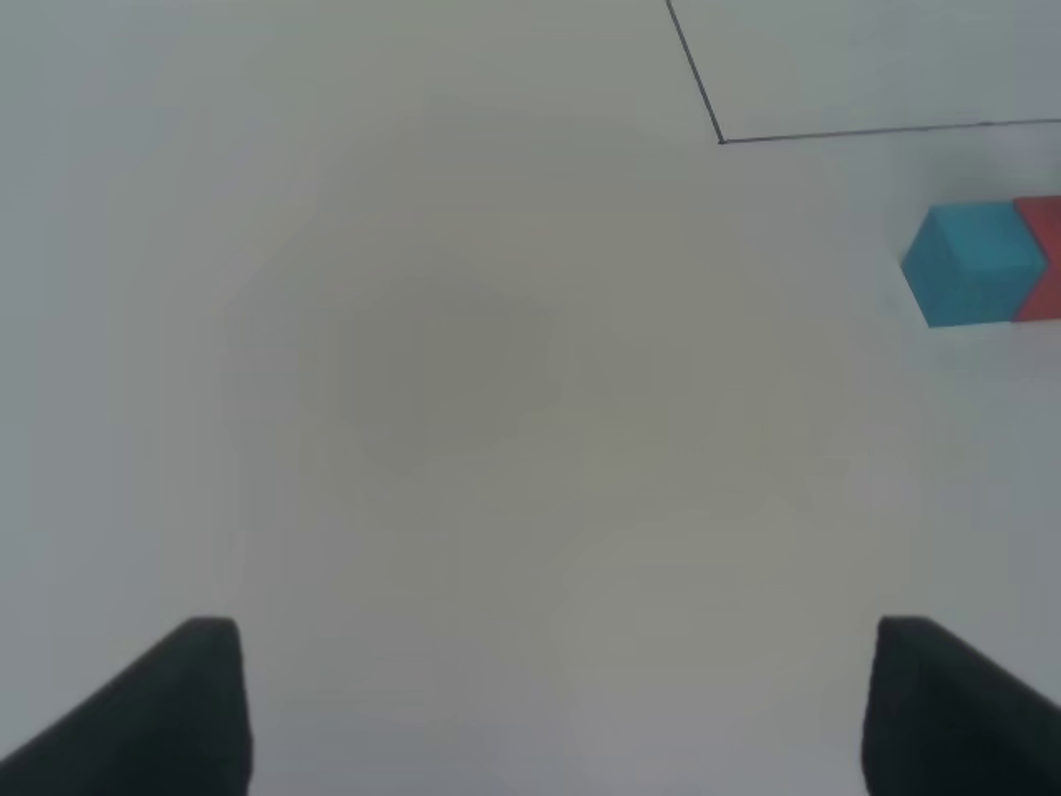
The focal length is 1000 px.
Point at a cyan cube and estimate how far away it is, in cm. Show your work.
Position in the image: (972, 262)
Edges: (971, 205), (977, 322)
Apparent size = sqrt((977 - 971)^2 + (322 - 205)^2) = 117 px
Physical size ≈ 5.3 cm
Depth = focal length * physical size / apparent size = 1000 * 5.3 / 117 = 45.3 cm
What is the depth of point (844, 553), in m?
0.384
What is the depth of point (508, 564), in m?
0.373
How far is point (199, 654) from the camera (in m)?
0.107
